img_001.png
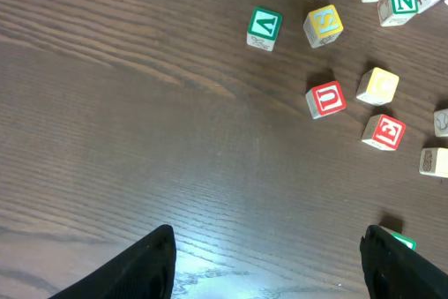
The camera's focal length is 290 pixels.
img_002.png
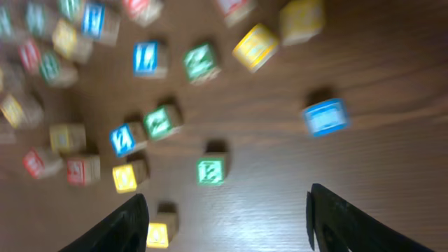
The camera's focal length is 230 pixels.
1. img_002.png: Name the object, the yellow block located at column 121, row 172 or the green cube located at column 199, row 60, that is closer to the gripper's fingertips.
green cube
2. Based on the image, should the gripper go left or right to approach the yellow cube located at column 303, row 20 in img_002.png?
right
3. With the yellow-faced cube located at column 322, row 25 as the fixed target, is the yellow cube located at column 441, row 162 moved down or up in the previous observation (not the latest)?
up
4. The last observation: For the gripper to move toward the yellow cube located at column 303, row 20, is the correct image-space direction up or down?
up
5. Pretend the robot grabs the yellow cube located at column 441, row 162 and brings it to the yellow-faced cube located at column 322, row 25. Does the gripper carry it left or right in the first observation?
left
